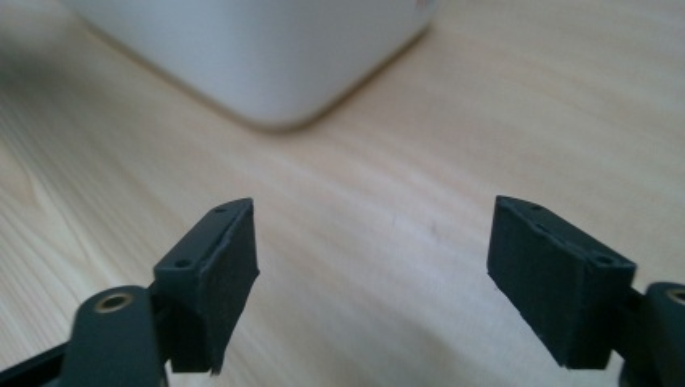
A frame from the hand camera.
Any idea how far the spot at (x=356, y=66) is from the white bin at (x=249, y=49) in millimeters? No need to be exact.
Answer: 62
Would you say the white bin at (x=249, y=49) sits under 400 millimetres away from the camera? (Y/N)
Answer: Y
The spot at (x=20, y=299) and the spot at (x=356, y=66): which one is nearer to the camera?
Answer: spot at (x=20, y=299)
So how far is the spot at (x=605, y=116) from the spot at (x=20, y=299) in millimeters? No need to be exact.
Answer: 290
